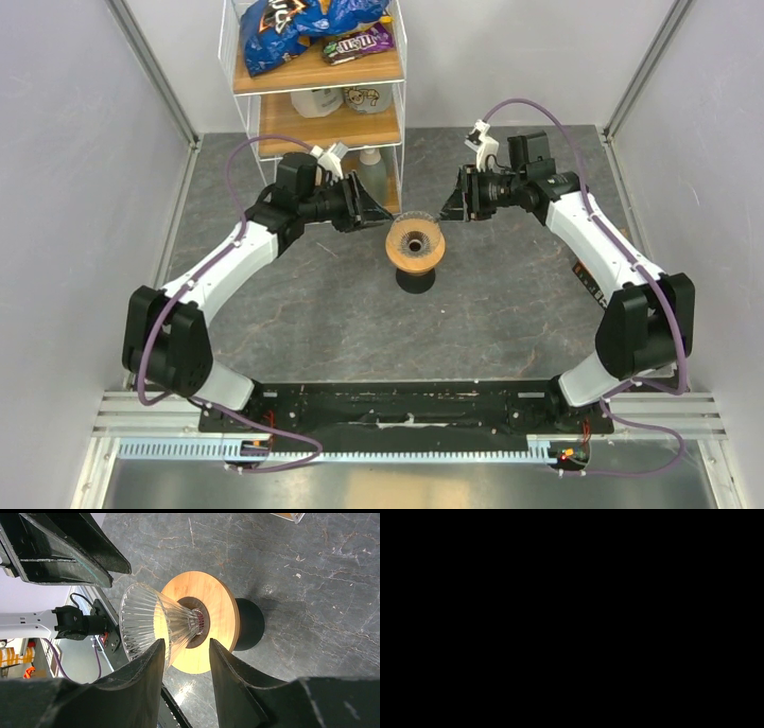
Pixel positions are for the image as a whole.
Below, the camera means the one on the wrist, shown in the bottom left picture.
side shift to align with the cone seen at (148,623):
4.1 centimetres left
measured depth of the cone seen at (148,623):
20.7 centimetres
